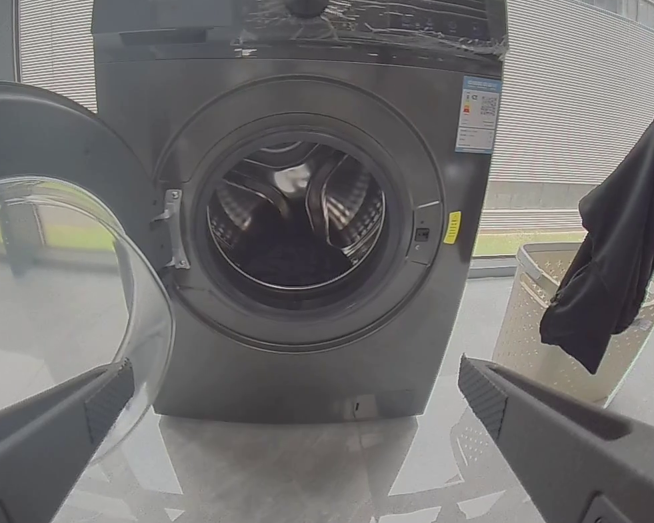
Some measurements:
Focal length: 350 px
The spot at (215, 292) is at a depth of 55.3 cm.
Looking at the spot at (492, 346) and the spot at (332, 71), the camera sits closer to the spot at (332, 71).
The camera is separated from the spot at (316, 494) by 61.2 cm.
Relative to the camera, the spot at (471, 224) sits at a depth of 54.0 cm.
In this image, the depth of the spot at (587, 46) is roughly 99.4 cm.
